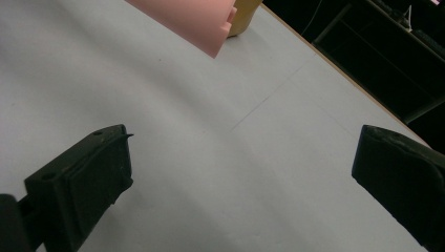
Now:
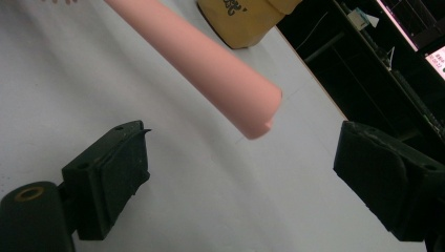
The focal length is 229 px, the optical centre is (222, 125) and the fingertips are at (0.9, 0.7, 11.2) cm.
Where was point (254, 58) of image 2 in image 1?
[245, 44]
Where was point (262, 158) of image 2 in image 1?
[263, 141]
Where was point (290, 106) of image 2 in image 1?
[291, 86]
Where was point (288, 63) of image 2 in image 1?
[285, 44]
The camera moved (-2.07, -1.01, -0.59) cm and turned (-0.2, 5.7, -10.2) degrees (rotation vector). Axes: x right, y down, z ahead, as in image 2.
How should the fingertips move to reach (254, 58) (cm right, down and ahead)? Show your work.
Match in image 1: (245, 44)
Lens distortion: small
Corrected for the turn = (245, 44) rotated by (0.2, -5.7, 10.2) degrees = (236, 47)
Disparity in x = 236 - 254 = -18 px
Pixels from centre = 236 - 222 = 14 px
Depth = (focal length * move right - pixels from centre * move ahead) / disparity = (229 * (-2.07) - 14 * (-0.59)) / (-18) = (-474.03 - (-8.26)) / (-18) = -465.77 / (-18) = 25.9 cm
Right of the camera = (x - centre x) * depth / focal length = (254 - 222) * 25.9 / 229 = 3.6 cm
Down from the camera = (y - centre y) * depth / focal length = (58 - 125) * 25.9 / 229 = -7.6 cm
From the fingertips = (right, down, depth) - fingertips = (3.6, -7.6, 25.9) - (0.9, 0.7, 11.2) = (2.7, -8.3, 14.7) cm
Would the fingertips close on that exact spot? no
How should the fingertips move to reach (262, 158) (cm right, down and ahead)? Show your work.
Match in image 1: (263, 141)
Lens distortion: small
Corrected for the turn = (263, 141) rotated by (0.2, -5.7, 10.2) degrees = (237, 145)
Disparity in x = 237 - 262 = -25 px
Pixels from centre = 237 - 222 = 15 px
Depth = (focal length * move right - pixels from centre * move ahead) / disparity = (229 * (-2.07) - 15 * (-0.59)) / (-25) = (-474.03 - (-8.85)) / (-25) = -465.18 / (-25) = 18.6 cm
Right of the camera = (x - centre x) * depth / focal length = (262 - 222) * 18.6 / 229 = 3.2 cm
Down from the camera = (y - centre y) * depth / focal length = (158 - 125) * 18.6 / 229 = 2.7 cm
From the fingertips = (right, down, depth) - fingertips = (3.2, 2.7, 18.6) - (0.9, 0.7, 11.2) = (2.3, 2.0, 7.4) cm
Would the fingertips close on that exact spot? no
